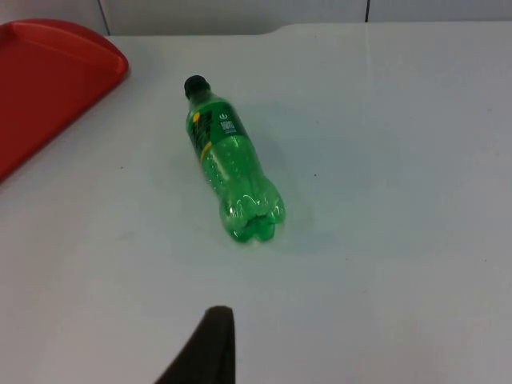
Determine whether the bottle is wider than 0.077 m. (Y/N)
N

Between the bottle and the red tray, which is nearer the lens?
bottle

